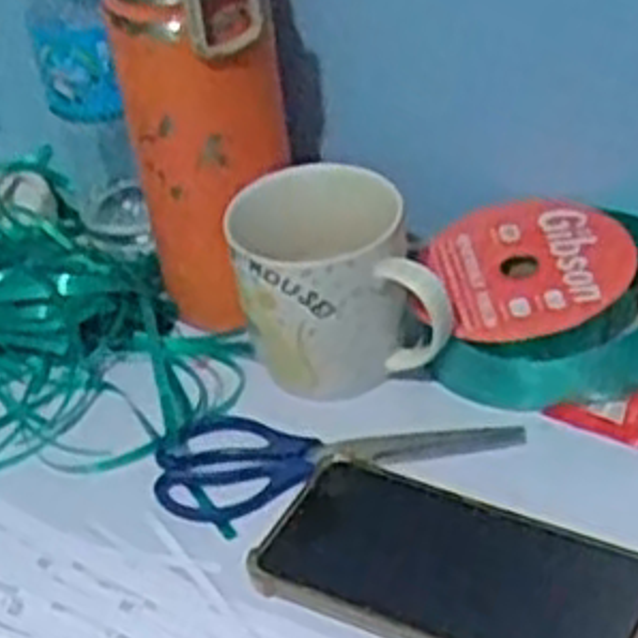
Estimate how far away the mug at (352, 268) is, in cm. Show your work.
Edge pixels: (279, 170), (374, 389)
Real size across the line of sight: about 11.6 cm
Size in the image = sqrt((374 - 279)^2 + (389 - 170)^2) = 239 px
Focal length: about 1320 px
Distance = focal length * real size / size in the image = 1320 * 11.6 / 239 = 64.1 cm
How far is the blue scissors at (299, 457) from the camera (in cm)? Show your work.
Edge pixels: (178, 431), (520, 443)
Real size across the line of sight: about 16.4 cm
Size in the image = sqrt((520 - 178)^2 + (443 - 431)^2) = 342 px
Distance = focal length * real size / size in the image = 1320 * 16.4 / 342 = 63.3 cm
